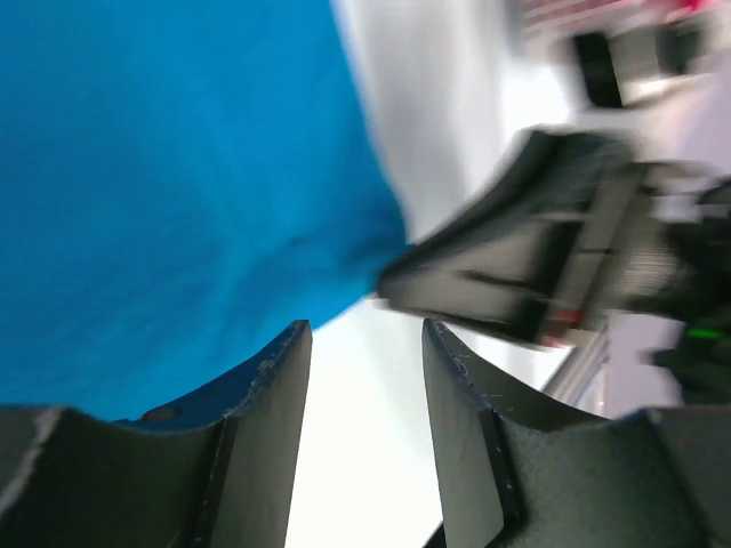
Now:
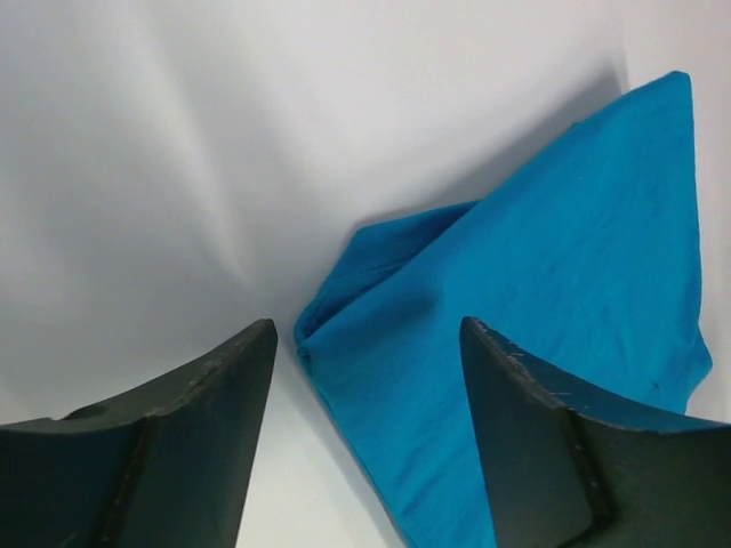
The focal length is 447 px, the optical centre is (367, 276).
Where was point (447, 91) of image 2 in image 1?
out of view
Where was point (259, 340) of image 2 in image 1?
on the gripper
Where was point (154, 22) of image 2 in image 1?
out of view
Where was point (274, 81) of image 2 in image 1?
out of view
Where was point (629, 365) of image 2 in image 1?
[268, 215]
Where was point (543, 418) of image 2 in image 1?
on the gripper
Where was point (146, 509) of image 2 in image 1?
on the gripper
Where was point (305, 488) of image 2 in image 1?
out of view
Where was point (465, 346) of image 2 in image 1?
on the gripper
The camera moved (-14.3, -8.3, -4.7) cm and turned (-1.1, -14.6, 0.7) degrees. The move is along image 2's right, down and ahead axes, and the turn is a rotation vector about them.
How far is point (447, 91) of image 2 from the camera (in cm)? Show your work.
In image 1: out of view, so can't triangulate
Depth: about 18.0 cm
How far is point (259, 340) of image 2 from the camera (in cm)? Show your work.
In image 1: it moves with the camera, so can't triangulate
Depth: about 13.1 cm
